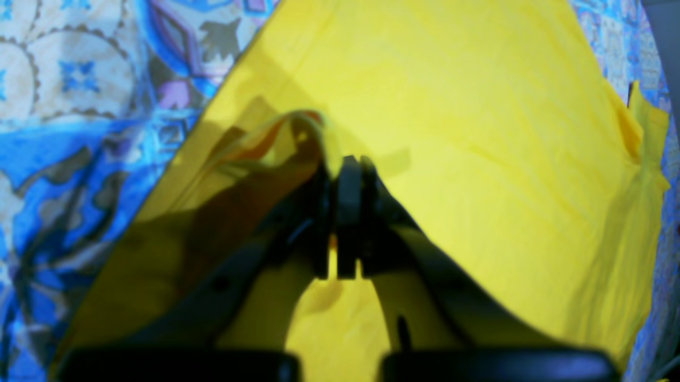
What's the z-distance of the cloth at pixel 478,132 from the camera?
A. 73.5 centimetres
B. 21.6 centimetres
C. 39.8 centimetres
B
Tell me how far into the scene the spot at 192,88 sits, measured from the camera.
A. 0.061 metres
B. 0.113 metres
B
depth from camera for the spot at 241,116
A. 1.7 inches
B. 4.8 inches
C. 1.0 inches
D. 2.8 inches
B
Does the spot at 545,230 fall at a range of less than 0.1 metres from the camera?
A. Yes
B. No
B
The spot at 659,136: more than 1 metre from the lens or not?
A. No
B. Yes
A
